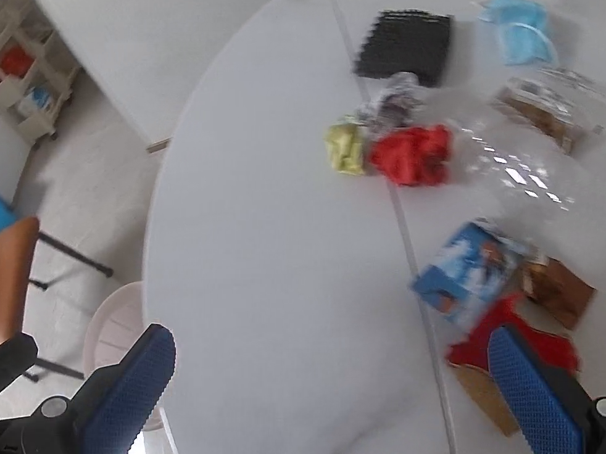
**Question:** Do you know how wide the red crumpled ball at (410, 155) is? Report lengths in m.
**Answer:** Roughly 0.070 metres.

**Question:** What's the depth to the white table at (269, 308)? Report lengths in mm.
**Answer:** Roughly 302 millimetres.

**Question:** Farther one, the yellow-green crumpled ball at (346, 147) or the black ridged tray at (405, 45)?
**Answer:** The black ridged tray.

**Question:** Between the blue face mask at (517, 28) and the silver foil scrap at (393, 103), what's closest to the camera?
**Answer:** The silver foil scrap.

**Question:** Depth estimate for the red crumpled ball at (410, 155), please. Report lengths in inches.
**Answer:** Roughly 11.8 inches.

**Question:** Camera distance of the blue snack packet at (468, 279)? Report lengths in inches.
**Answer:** Roughly 9.8 inches.

